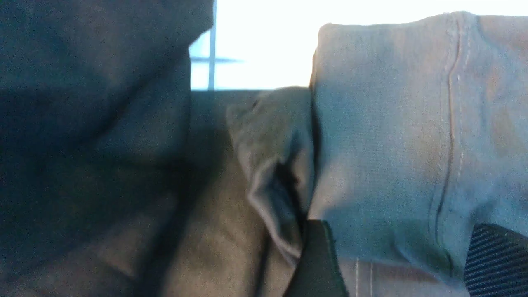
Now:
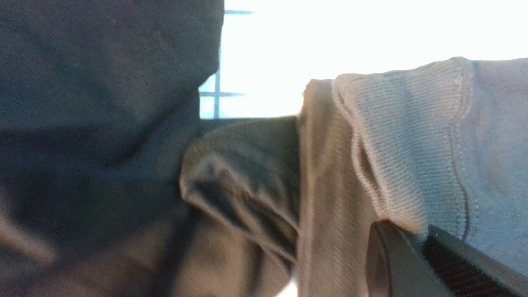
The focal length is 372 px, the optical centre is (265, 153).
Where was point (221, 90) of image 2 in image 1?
[217, 55]
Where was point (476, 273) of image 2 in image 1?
on the gripper
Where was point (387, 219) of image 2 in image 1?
moved
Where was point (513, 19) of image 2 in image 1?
out of view
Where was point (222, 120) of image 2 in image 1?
[217, 92]
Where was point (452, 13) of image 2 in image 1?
out of view
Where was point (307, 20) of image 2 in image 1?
out of view
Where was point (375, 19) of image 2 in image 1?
out of view
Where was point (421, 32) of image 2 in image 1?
out of view
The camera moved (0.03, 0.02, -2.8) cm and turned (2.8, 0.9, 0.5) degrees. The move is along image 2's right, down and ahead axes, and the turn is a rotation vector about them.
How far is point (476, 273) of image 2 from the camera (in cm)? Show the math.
Match in image 1: it moves with the camera, so can't triangulate
Depth ≈ 8.7 cm
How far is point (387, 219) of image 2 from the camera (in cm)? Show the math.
Match in image 1: it moved, so can't triangulate
Depth ≈ 11.3 cm
